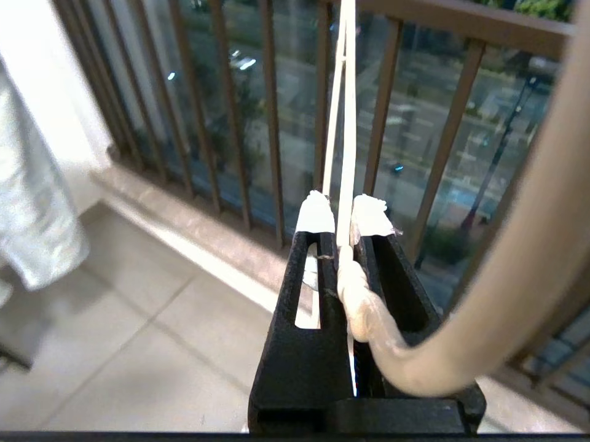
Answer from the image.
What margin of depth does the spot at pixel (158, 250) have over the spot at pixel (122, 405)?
0.32 meters

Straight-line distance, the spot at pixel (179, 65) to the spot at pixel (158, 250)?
0.78 meters

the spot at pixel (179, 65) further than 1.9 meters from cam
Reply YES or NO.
NO

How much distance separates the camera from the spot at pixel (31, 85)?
1.25 meters

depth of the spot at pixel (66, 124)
1.40 meters

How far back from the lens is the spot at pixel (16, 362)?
1.28 meters

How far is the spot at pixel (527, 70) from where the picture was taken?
0.52 meters

